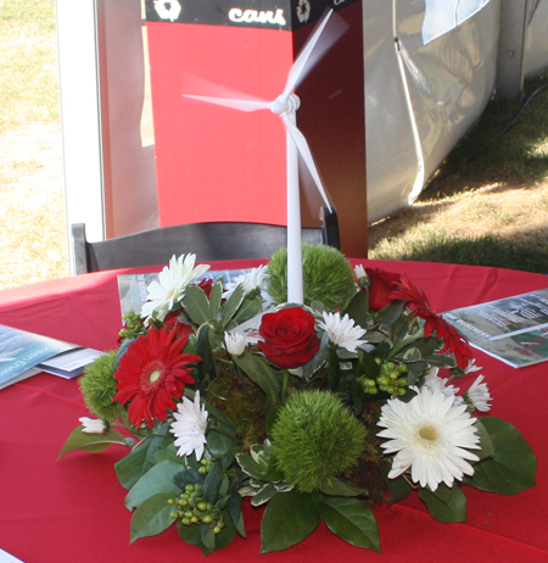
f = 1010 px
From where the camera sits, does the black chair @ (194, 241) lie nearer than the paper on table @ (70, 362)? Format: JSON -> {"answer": false}
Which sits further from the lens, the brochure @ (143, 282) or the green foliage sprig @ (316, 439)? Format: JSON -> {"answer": "brochure"}
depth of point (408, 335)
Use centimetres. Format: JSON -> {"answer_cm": 96.8}
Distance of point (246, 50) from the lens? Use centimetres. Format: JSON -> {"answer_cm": 242.2}
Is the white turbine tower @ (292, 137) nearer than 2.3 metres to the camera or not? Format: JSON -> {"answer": true}
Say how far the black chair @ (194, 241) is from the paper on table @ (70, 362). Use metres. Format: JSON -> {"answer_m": 0.551}
